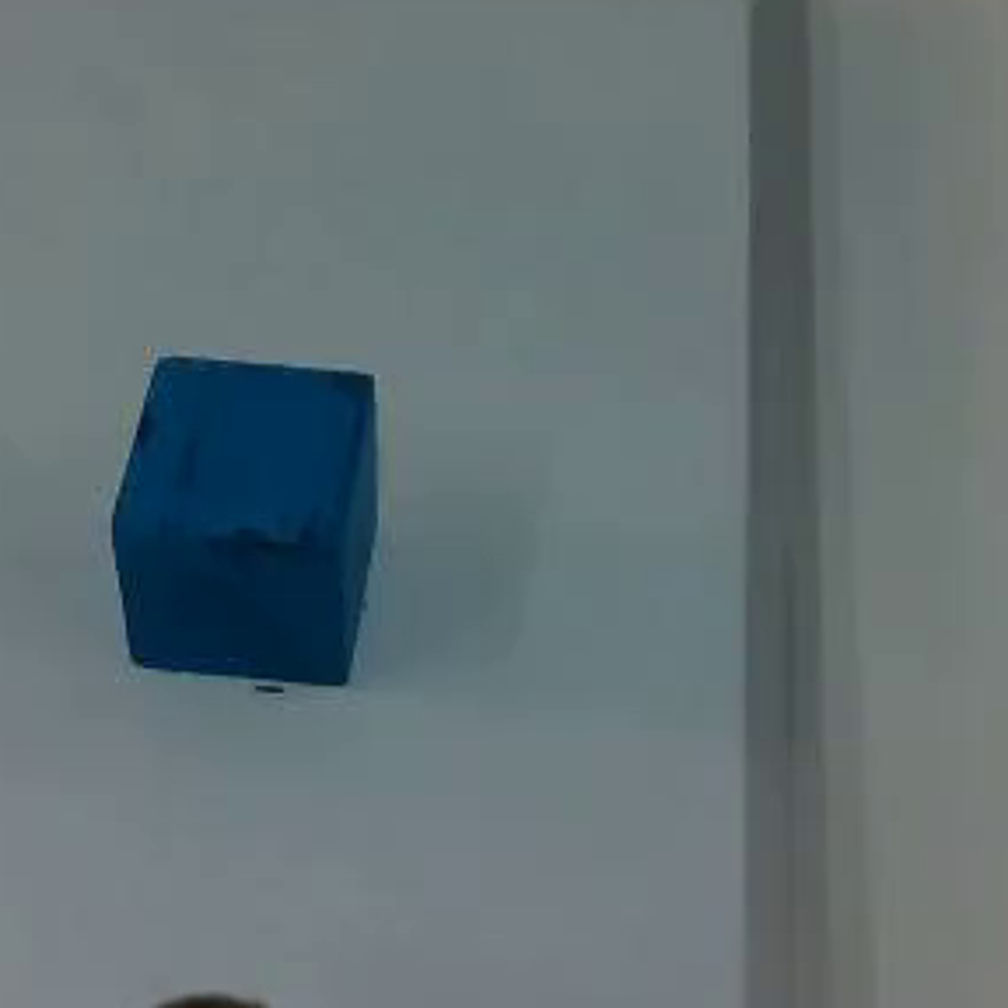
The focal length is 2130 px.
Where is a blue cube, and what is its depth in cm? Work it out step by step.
Location: (246, 498)
Opposite edges: (229, 673), (260, 367)
Size in the image = sqrt((260 - 229)**2 + (673 - 367)**2) = 308 px
Real size ~ 6.6 cm
Depth = focal length * real size / size in the image = 2130 * 6.6 / 308 = 45.6 cm
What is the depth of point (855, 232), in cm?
55.8
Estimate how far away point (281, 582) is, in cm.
43.5
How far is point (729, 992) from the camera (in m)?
0.41
